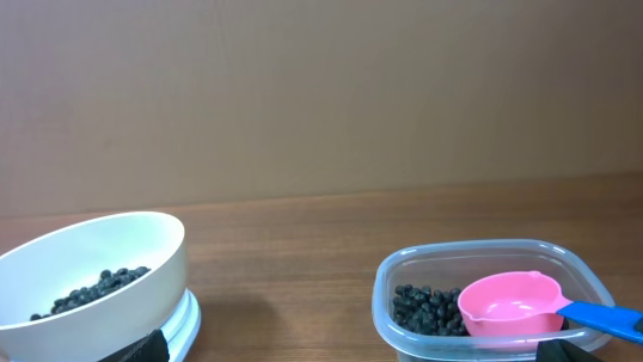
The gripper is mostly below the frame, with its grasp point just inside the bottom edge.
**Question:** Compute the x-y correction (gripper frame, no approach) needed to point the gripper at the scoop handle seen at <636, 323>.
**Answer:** 15.0 cm right, 6.8 cm down

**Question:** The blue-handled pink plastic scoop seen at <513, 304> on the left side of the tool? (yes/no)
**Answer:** no

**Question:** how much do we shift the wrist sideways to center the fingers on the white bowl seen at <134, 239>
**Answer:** 23.0 cm left

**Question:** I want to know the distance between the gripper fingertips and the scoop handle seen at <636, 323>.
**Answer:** 19.0 cm

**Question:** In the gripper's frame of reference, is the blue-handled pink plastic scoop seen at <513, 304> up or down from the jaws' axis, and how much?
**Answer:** 11.3 cm down

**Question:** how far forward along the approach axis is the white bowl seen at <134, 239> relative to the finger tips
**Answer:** 27.5 cm

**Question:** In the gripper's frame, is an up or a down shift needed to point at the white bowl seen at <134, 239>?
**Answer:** down

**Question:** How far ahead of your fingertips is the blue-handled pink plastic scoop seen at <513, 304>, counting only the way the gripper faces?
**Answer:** 16.8 cm

